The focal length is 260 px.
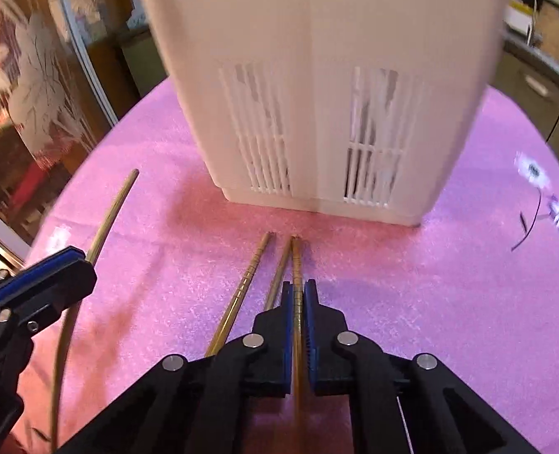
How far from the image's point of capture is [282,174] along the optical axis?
13.2 cm

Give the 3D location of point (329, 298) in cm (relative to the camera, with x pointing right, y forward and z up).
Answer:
(2.6, 12.7, -3.7)

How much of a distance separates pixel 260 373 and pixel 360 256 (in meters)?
0.092

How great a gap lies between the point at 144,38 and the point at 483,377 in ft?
5.306

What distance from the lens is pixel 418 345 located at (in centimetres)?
10.5

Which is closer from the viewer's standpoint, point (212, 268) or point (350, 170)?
point (350, 170)

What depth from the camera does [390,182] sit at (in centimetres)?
11.6

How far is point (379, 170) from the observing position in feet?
0.367

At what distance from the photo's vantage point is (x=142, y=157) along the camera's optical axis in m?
0.225

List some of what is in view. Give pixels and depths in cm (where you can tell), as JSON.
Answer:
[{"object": "pale chopstick", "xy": [118, 206]}, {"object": "cloth", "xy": [462, 287], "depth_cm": 11.7}, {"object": "dark brown chopstick", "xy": [296, 262], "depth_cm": 13.9}]

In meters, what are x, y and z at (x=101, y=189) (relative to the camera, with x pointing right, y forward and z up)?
(-0.177, 0.207, 0.037)

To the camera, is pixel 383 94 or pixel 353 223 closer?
pixel 383 94

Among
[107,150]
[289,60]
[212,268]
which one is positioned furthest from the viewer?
[107,150]

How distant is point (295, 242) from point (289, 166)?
45 mm

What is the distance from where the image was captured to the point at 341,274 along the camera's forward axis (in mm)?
134

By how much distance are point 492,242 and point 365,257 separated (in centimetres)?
9.5

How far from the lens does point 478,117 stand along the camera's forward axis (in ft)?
0.691

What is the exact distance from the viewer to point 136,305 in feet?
0.448
